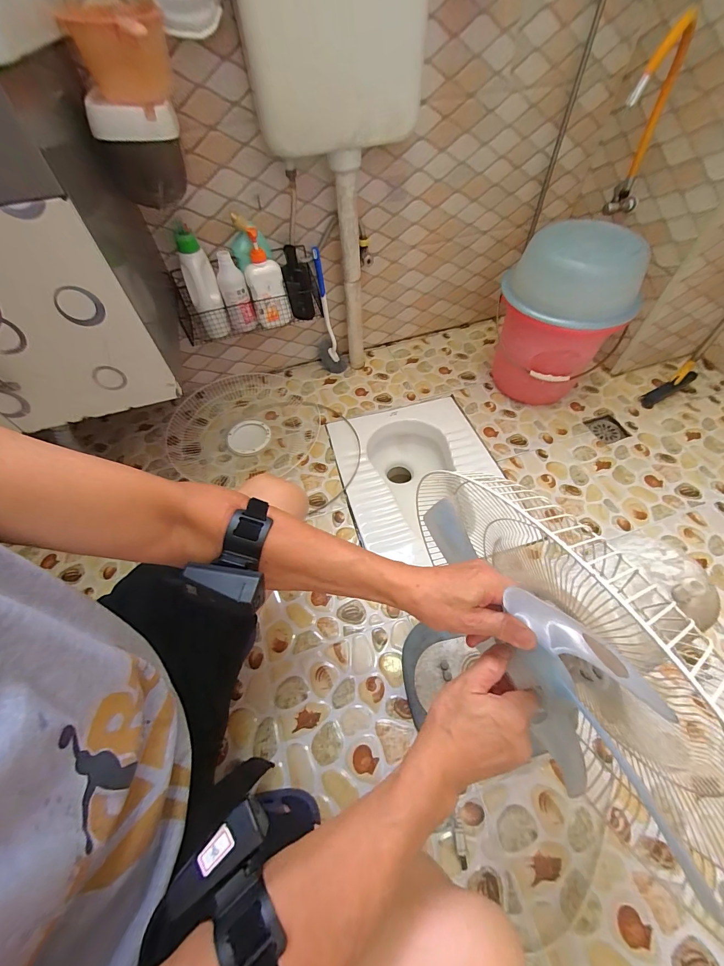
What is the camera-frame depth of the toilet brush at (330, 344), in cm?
108.4
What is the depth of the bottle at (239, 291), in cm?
90.2
